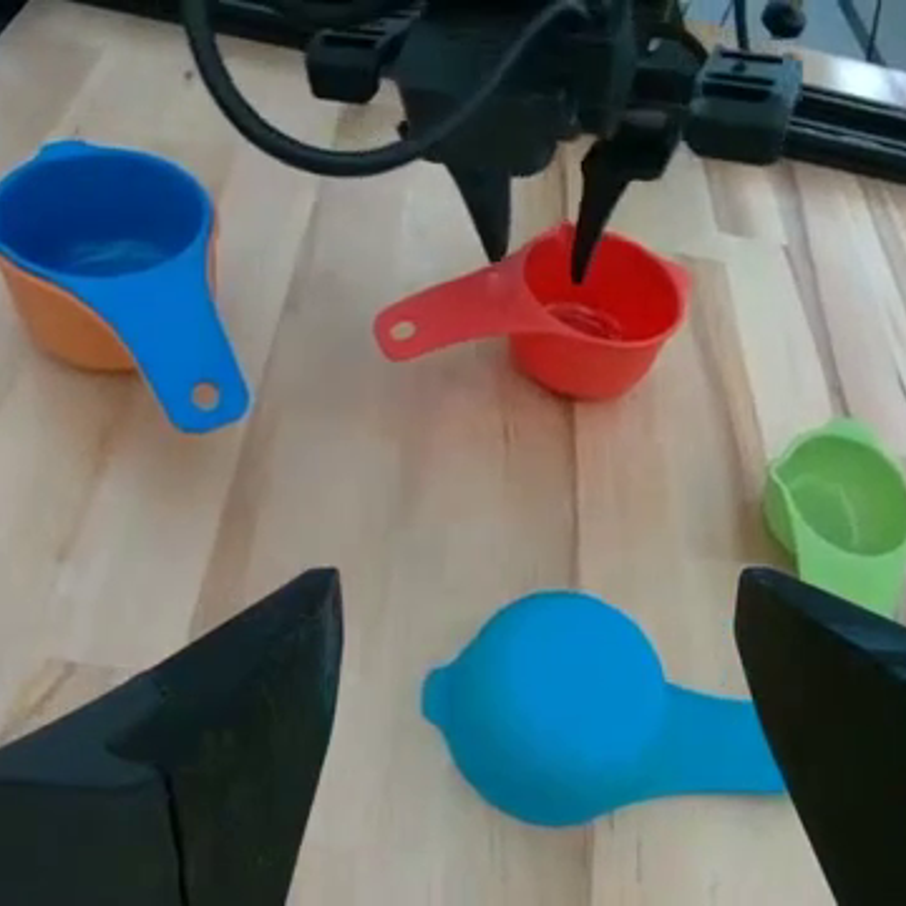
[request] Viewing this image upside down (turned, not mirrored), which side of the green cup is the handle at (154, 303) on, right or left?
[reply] right
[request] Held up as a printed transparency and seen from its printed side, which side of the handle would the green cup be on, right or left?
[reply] right
